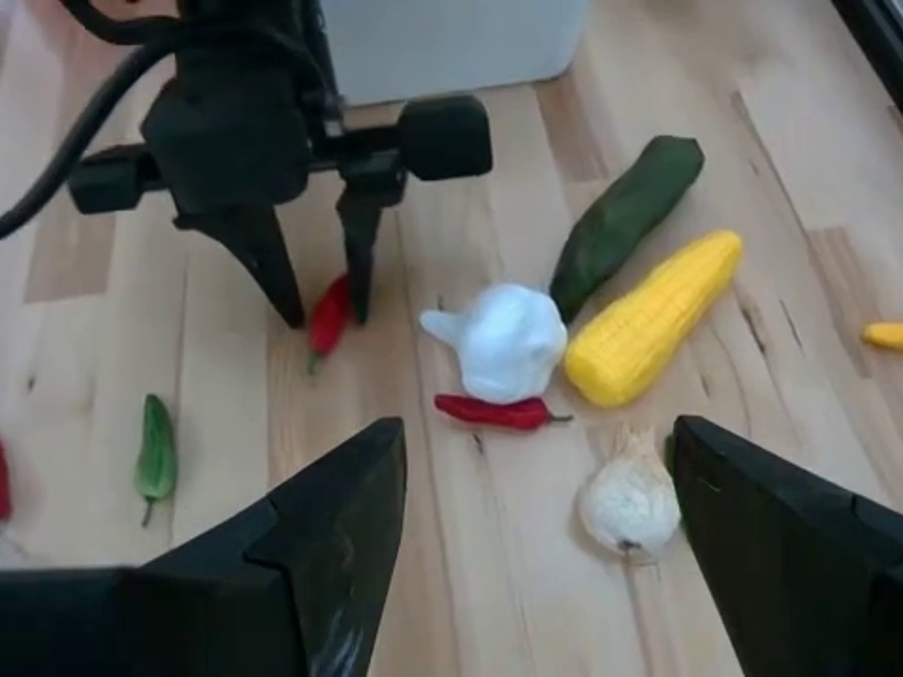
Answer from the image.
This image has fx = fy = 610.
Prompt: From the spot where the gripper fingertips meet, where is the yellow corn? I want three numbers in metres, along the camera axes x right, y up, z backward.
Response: (0.070, 0.030, -0.177)

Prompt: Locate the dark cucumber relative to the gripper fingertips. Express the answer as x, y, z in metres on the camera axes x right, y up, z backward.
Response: (0.064, 0.083, -0.208)

